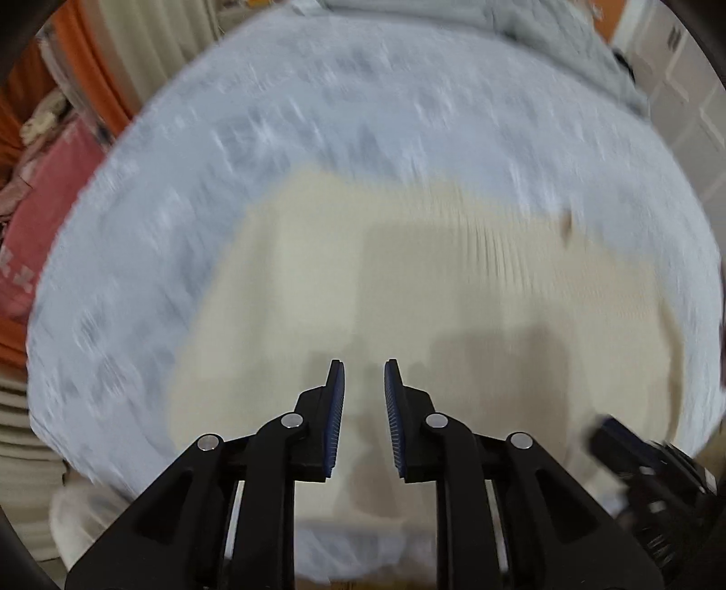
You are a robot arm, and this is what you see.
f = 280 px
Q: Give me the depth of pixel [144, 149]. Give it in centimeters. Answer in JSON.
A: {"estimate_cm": 28.1}
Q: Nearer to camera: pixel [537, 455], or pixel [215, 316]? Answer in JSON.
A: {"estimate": "pixel [537, 455]"}
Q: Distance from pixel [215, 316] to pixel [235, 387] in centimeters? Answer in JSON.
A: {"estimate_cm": 6.0}
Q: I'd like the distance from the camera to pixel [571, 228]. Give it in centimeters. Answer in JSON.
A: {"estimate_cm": 24.0}
